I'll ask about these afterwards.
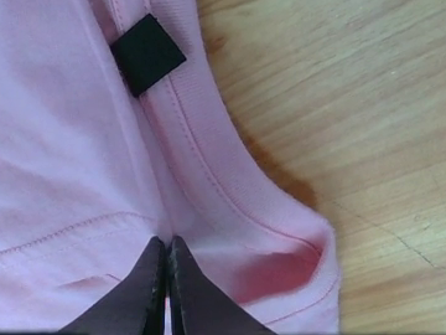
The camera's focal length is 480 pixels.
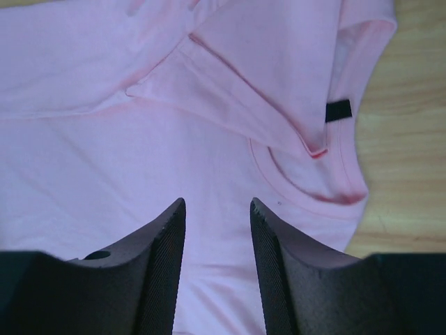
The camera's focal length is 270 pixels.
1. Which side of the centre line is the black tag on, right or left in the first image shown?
left
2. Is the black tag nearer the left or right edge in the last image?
right
